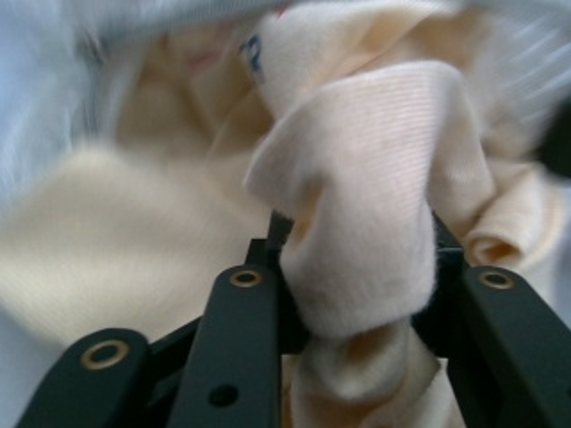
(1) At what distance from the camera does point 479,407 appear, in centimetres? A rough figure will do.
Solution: 6
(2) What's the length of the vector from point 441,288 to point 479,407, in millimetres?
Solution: 23
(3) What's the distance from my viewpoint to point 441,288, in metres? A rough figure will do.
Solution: 0.08
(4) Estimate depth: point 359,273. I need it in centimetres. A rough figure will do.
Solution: 7
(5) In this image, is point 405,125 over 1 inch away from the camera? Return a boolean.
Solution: true
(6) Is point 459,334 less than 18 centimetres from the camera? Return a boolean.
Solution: true
